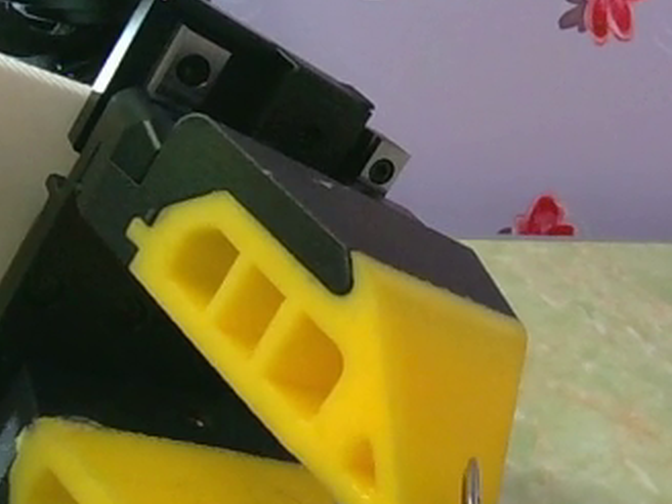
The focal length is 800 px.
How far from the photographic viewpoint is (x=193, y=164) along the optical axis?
4.68 inches

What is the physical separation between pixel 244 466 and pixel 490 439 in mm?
58

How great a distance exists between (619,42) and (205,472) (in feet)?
2.243

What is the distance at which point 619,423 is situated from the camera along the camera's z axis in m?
0.489

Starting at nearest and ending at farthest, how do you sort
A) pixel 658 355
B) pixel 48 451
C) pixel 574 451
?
pixel 48 451 < pixel 574 451 < pixel 658 355

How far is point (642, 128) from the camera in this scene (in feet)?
2.478

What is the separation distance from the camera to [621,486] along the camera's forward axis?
44.0 centimetres

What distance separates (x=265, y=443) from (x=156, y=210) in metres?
0.058

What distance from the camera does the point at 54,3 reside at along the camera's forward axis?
0.604 feet

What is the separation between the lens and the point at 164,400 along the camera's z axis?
6.09 inches

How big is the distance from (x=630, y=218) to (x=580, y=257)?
0.505 ft

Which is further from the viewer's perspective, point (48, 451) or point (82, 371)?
point (82, 371)

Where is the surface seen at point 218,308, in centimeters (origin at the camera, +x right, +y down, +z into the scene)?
(-1.6, 0.8, 11.2)

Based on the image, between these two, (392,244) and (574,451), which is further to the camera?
(574,451)

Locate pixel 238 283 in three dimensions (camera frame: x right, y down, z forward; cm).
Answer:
(-1.3, 0.4, 11.1)

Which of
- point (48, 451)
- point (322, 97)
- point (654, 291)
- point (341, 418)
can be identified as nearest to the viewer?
point (341, 418)

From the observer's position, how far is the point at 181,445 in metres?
0.143

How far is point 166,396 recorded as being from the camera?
15.7 centimetres

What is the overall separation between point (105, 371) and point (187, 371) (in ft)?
0.052

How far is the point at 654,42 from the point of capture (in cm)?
71.6

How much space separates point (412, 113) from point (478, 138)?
67 millimetres

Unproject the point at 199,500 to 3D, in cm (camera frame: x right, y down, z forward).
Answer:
(-2.1, 4.0, 13.1)

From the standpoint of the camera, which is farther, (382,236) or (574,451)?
(574,451)
